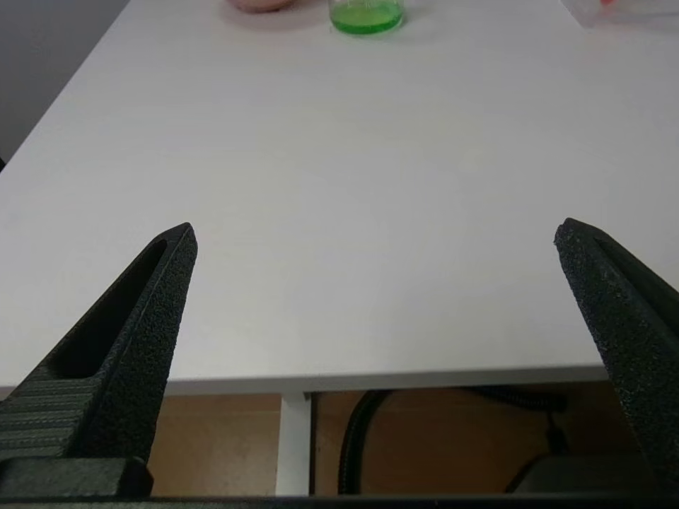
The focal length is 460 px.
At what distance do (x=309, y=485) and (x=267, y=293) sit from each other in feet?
2.321

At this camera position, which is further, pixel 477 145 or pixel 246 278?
pixel 477 145

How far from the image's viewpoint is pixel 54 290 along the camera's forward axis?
0.274m

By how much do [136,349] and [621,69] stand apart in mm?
428

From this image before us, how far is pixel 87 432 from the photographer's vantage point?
0.226ft

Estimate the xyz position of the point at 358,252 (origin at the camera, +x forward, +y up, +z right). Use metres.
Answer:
(0.274, 0.002, 0.011)

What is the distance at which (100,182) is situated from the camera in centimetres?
33.5

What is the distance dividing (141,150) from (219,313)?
0.175m

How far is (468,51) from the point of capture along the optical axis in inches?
16.07

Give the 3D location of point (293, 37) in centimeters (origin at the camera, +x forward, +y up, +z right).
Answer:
(45.2, 21.6, -4.6)

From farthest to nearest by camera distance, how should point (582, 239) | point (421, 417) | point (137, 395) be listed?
point (421, 417)
point (582, 239)
point (137, 395)

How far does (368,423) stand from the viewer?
880mm

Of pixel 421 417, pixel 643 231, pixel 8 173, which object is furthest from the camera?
pixel 421 417

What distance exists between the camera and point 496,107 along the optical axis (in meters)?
0.351

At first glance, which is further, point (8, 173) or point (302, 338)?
point (8, 173)

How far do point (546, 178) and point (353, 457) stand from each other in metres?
0.701

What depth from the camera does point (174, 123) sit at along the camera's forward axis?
37.5 centimetres

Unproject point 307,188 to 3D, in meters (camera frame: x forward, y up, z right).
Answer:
(0.313, 0.045, -0.022)

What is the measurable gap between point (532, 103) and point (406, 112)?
9.8cm

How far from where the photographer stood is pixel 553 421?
0.796 metres

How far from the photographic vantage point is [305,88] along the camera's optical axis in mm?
391

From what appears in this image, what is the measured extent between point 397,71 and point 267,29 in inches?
6.35

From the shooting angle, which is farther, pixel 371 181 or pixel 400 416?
pixel 400 416
